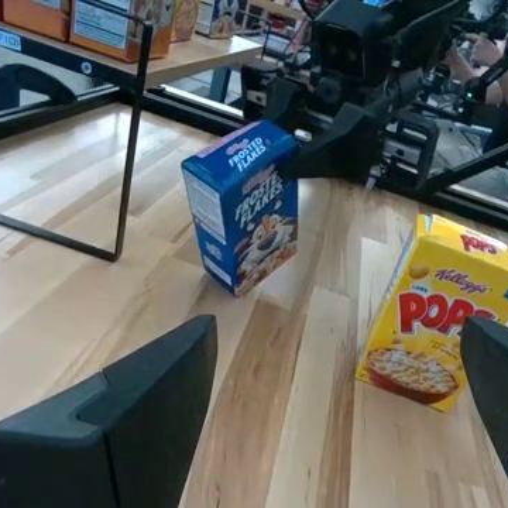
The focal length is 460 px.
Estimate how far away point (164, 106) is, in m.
0.739
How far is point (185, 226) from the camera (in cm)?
45.1
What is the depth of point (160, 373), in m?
0.074
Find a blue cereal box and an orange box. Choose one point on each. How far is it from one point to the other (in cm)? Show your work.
Blue cereal box: at (242, 199), depth ≈ 30.5 cm
Orange box: at (51, 21), depth ≈ 30.1 cm
Offset in the image plane ≈ 17.3 cm
Depth offset = 30.5 − 30.1 = 0.4 cm
Straight-line distance = √(offset in the image plane² + depth offset²) = √(17.3² + 0.4²) = 17.3 cm
